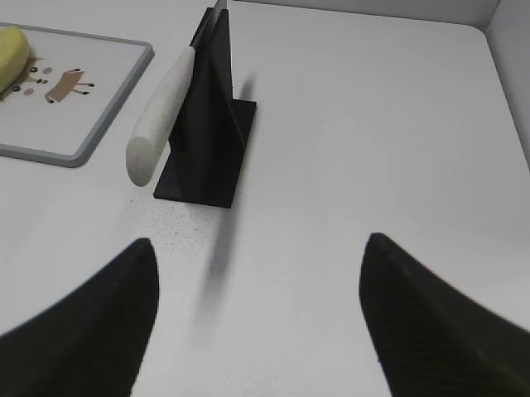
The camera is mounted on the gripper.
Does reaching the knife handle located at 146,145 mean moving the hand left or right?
Left.
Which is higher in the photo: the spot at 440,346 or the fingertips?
The fingertips are higher in the photo.
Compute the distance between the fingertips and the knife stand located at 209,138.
279 mm.
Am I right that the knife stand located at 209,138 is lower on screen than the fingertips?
No.
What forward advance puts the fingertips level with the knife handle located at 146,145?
137 mm along the approach axis.
